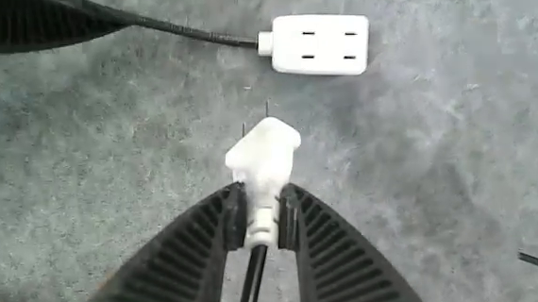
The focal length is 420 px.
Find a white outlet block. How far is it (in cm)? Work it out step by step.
Location: (319, 44)
Edges: (256, 44), (367, 44)
Apparent span = 367 − 256 = 111 px
Real span ≈ 5.9 cm
Depth = focal length × real span ÷ apparent span = 420 × 5.9 ÷ 111 = 22.3 cm
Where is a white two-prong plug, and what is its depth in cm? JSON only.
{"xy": [264, 150], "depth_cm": 13.0}
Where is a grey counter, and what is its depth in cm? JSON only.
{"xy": [456, 148], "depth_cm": 25.8}
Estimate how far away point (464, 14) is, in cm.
25.3
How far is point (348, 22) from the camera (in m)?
0.22
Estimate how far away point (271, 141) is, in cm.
13.0
